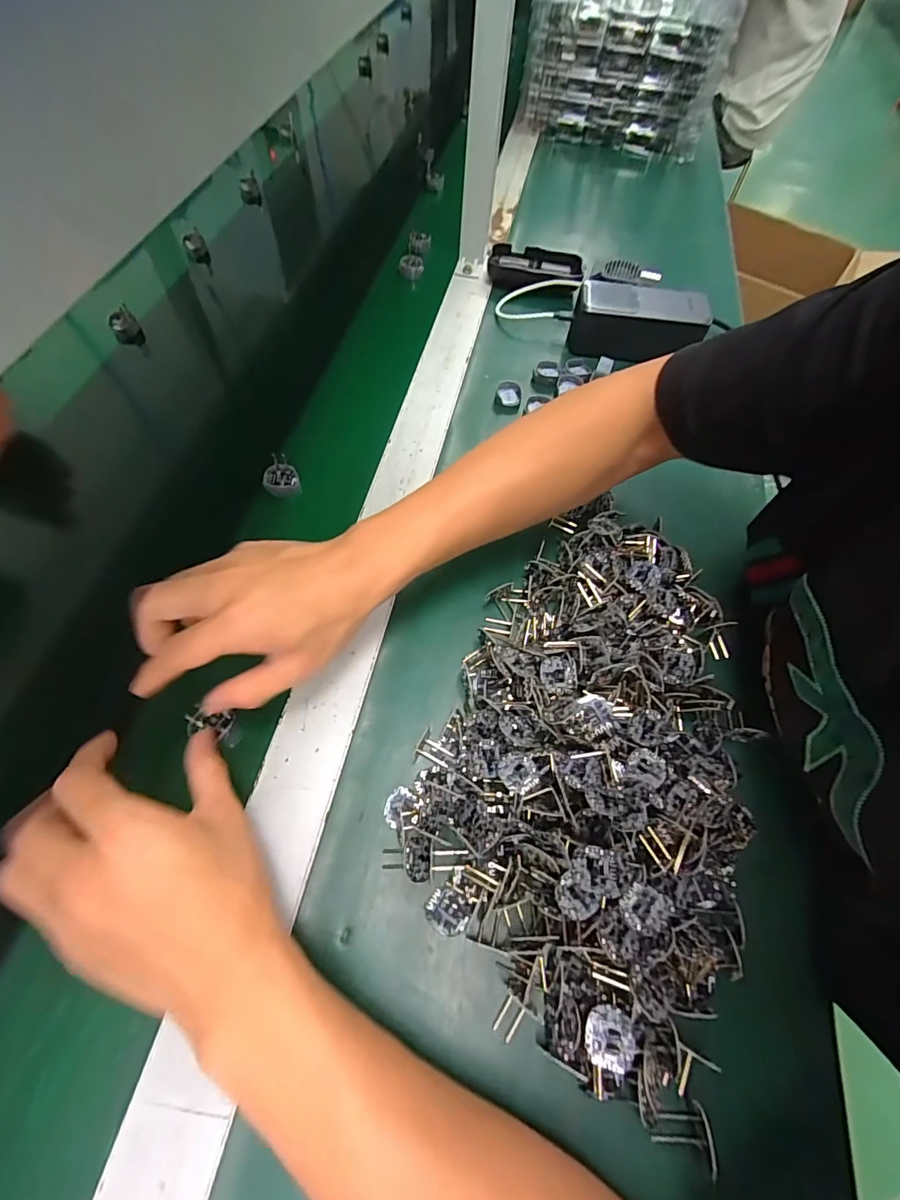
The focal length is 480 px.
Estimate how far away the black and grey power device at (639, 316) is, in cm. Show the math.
Edges: (572, 316), (709, 330)
Actual size ≈ 14.4 cm
Apparent size = sqrt((709 - 572)^2 + (330 - 316)^2) = 138 px
Distance = focal length * actual size / apparent size = 480 * 14.4 / 138 = 50.1 cm
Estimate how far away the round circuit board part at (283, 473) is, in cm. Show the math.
Edges: (282, 455), (282, 497)
Actual size ≈ 3.7 cm
Apparent size = 497 - 455 = 42 px
Distance = focal length * actual size / apparent size = 480 * 3.7 / 42 = 42.3 cm
